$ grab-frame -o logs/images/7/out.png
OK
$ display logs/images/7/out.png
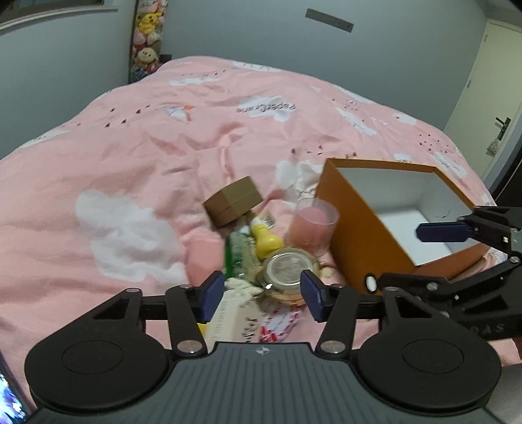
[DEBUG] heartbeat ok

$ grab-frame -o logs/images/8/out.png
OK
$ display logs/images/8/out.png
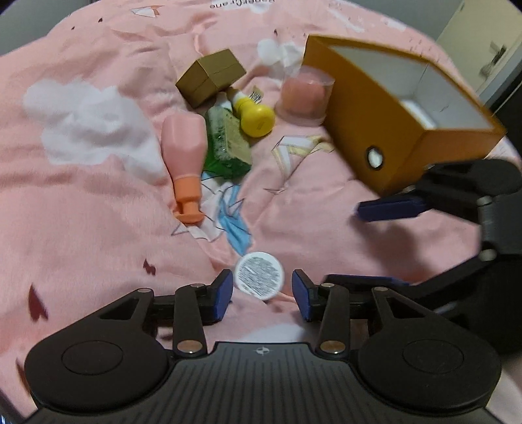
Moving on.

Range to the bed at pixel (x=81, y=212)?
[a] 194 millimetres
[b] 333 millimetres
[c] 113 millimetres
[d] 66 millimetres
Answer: c
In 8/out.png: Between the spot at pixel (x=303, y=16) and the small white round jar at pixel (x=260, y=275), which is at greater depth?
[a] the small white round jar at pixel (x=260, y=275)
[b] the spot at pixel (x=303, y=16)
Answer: b
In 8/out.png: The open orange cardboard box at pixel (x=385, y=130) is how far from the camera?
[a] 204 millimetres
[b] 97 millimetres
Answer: a
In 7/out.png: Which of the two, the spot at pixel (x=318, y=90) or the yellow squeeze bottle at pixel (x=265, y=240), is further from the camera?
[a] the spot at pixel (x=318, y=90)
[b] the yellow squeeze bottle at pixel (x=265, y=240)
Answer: a
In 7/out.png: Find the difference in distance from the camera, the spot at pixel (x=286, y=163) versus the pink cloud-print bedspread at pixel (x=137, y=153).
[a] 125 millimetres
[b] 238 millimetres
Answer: a
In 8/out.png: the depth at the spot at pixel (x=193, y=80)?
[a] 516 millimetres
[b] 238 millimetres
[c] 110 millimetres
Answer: b
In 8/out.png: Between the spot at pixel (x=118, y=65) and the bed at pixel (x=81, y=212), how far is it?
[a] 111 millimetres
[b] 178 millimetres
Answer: b
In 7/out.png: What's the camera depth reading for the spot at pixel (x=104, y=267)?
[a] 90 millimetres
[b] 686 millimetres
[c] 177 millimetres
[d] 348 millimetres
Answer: c
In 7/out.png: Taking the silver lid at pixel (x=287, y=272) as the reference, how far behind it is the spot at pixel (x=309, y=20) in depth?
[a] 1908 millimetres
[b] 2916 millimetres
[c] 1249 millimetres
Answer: c
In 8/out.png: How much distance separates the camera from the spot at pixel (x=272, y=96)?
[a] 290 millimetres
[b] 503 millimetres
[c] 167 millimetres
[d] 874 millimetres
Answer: a
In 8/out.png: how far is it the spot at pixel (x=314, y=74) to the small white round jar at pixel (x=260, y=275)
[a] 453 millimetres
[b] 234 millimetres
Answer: b
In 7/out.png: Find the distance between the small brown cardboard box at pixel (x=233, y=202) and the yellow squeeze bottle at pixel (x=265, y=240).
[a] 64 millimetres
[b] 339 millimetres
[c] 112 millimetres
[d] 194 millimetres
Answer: a
